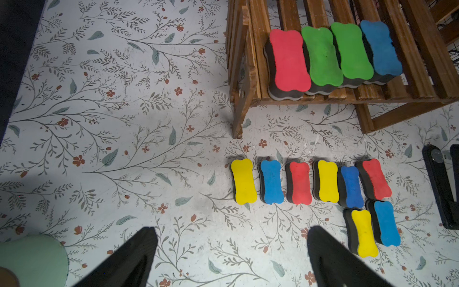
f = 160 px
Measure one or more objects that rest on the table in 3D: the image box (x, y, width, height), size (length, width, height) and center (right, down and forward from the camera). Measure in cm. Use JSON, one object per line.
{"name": "black plastic part", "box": [355, 161, 21, 38], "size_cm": [6.5, 1.4, 1.9], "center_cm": [25.9, 6.7, 31.2]}

